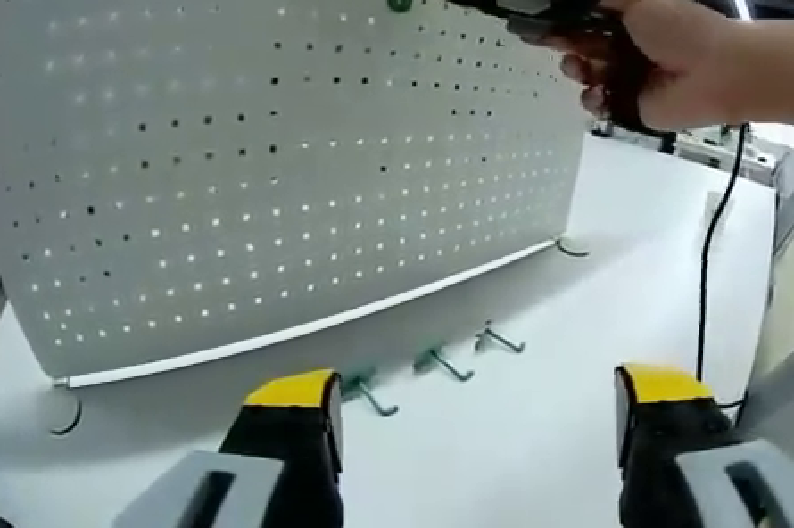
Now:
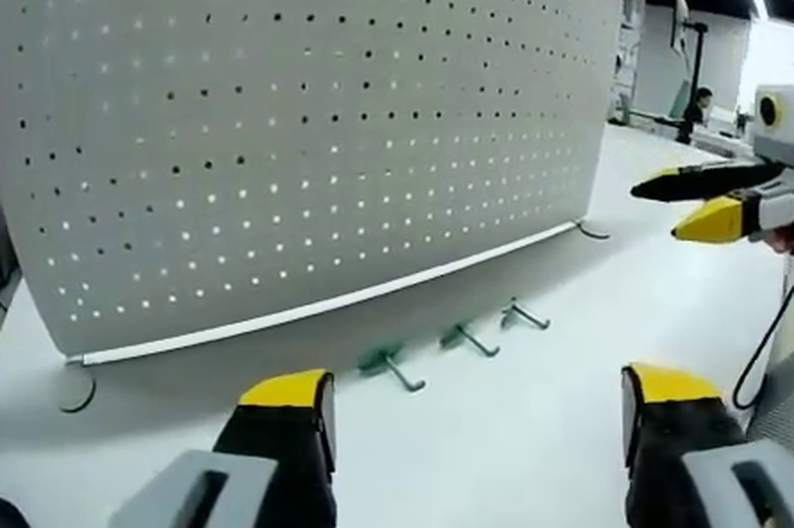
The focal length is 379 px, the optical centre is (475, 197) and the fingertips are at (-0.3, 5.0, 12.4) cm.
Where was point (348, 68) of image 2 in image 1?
[321, 94]
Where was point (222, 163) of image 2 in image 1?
[199, 191]
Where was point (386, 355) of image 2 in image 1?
[359, 380]
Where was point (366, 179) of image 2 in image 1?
[337, 205]
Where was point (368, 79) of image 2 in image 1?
[340, 104]
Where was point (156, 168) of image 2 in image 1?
[135, 197]
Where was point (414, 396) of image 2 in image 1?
[389, 421]
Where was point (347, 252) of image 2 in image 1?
[320, 278]
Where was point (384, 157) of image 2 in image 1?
[356, 183]
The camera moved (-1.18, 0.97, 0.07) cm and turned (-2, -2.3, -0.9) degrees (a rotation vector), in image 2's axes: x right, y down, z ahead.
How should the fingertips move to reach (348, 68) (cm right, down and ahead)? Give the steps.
Same point in image 1: (321, 94)
Lens distortion: too large to triangulate
Estimated depth ≈ 27.1 cm
Right of the camera ≈ -9.8 cm
Down from the camera ≈ -10.0 cm
Offset = (right, down, depth) − fingertips = (-9.8, -10.0, 27.1) − (-0.3, 5.0, 12.4) = (-9.5, -15.0, 14.7) cm
Between the fingers? no
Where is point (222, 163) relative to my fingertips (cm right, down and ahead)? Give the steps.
Same point in image 1: (199, 191)
Lens distortion: too large to triangulate
Estimated depth ≈ 22.7 cm
Right of the camera ≈ -18.2 cm
Down from the camera ≈ -2.5 cm
Offset = (right, down, depth) − fingertips = (-18.2, -2.5, 22.7) − (-0.3, 5.0, 12.4) = (-17.9, -7.5, 10.3) cm
Between the fingers? no
